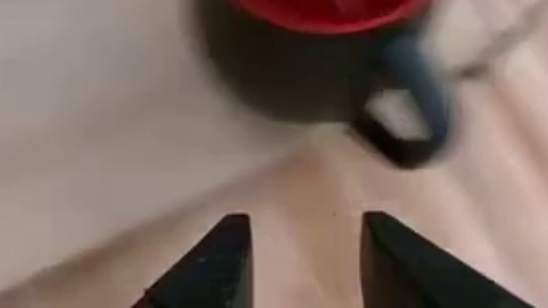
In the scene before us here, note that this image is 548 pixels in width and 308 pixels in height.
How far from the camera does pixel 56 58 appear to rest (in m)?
0.31

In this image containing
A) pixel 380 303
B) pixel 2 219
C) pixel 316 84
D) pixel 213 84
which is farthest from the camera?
pixel 213 84

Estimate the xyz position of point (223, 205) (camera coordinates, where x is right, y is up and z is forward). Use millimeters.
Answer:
(-27, -27, 347)

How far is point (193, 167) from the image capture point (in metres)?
0.30

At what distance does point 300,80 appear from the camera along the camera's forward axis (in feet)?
0.78

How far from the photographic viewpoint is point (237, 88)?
26.6 cm

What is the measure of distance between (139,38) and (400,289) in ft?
0.85

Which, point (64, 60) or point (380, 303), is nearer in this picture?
point (380, 303)

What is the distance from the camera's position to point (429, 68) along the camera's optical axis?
0.23 metres

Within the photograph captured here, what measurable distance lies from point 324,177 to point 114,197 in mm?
117

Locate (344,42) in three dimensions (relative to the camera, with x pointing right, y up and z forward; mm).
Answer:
(23, 37, 213)

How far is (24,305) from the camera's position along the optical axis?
325 millimetres

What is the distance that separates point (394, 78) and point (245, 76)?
57 millimetres

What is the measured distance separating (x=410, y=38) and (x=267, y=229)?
0.15 metres

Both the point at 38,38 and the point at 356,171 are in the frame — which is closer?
the point at 38,38

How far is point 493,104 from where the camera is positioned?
0.38 m

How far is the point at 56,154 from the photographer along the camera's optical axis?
0.30 meters

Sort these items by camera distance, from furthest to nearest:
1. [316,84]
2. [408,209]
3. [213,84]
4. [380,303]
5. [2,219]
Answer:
[408,209] > [213,84] > [2,219] > [316,84] > [380,303]

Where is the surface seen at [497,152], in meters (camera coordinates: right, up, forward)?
(0.125, 0.001, 0.367)

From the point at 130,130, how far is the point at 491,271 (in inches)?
8.00

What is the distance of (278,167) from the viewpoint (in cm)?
35.5

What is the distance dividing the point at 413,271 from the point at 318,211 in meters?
0.27

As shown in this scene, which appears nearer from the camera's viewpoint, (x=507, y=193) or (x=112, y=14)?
(x=112, y=14)
